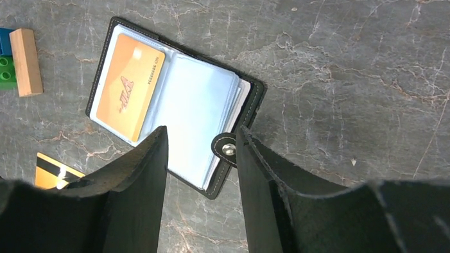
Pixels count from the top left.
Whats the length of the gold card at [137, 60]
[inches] approximately 3.3 inches
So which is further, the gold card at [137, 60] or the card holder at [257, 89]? the gold card
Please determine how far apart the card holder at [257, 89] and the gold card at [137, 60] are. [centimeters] approximately 10.9 centimeters
